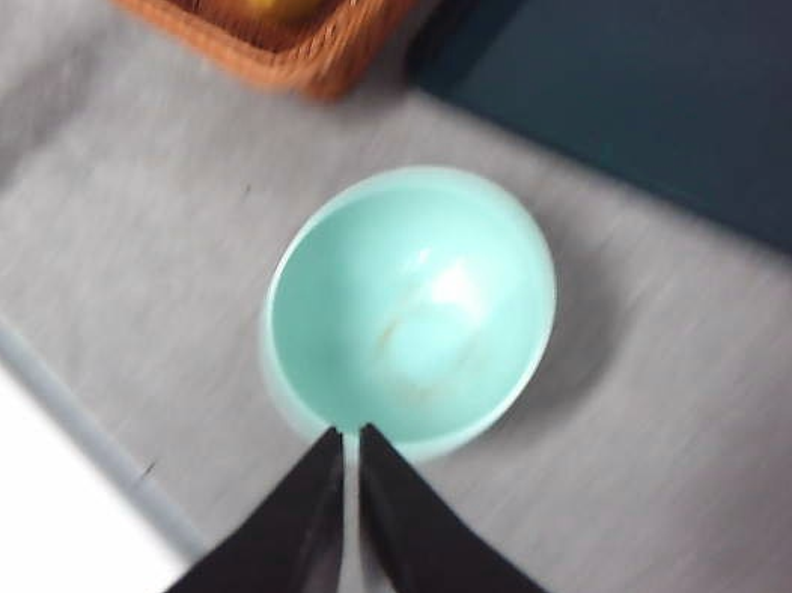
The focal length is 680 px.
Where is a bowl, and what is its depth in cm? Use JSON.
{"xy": [410, 310], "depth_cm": 33.0}
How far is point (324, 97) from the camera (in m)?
0.39
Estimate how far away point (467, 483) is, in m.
0.30
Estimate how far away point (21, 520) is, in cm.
36.1
